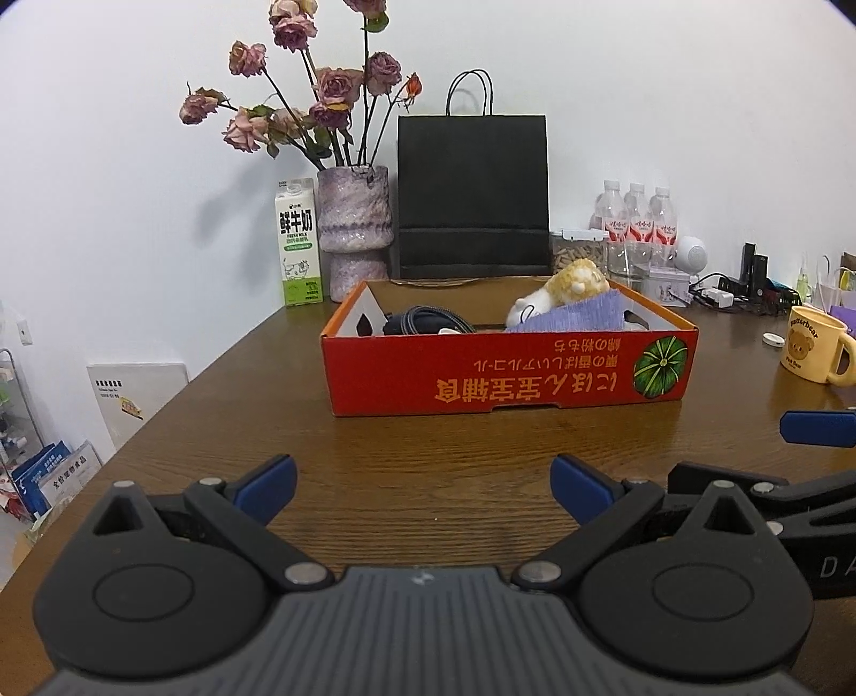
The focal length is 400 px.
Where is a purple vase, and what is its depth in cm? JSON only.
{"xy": [354, 218], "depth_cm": 63.4}
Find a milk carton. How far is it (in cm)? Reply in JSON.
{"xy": [295, 196], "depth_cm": 65.1}
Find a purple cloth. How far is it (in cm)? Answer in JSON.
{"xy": [602, 312], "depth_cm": 36.0}
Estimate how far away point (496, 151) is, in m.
0.596
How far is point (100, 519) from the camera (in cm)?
6.3
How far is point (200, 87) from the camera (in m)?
0.643
